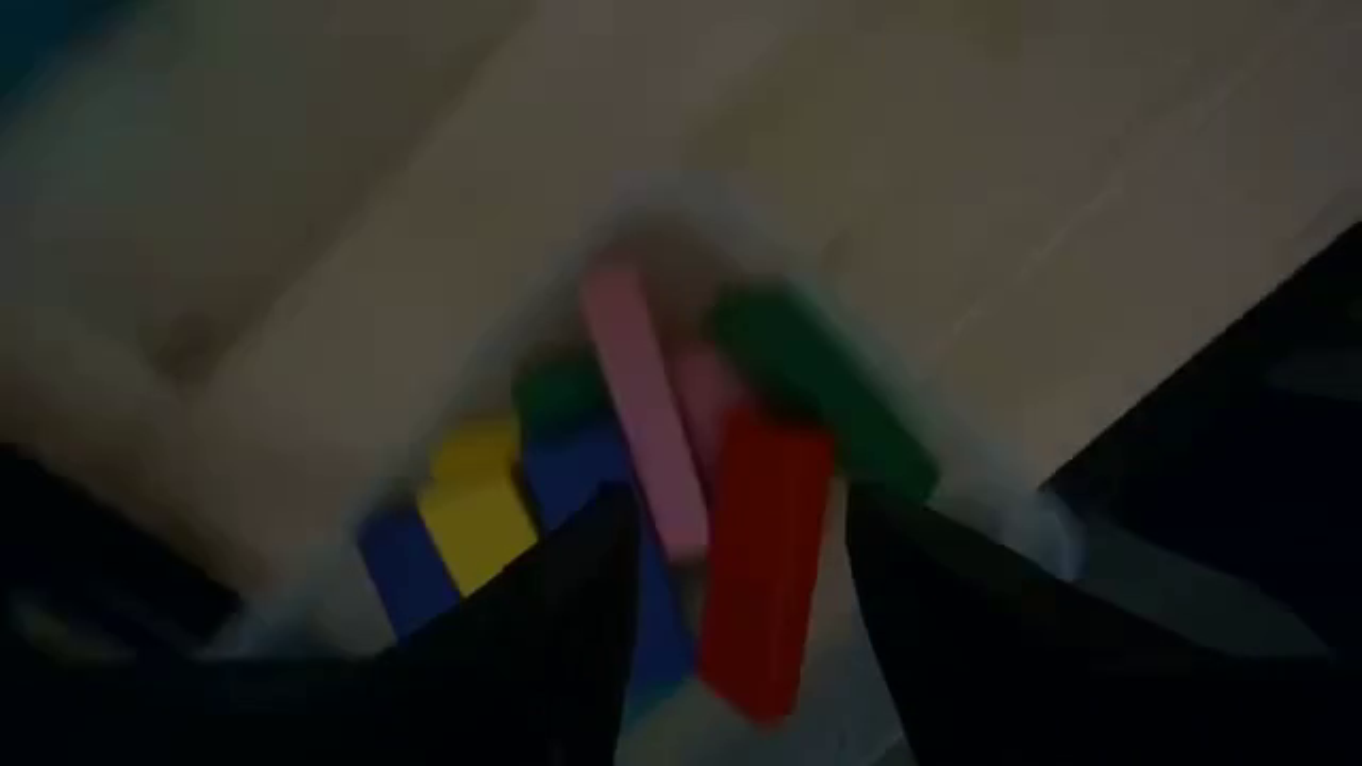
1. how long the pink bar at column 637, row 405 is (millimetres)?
72
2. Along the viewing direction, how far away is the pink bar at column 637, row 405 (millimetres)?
155
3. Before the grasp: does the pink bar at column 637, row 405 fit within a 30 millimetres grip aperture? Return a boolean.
True
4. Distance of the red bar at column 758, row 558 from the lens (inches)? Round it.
6
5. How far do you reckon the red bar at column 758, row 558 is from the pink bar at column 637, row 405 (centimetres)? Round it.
5
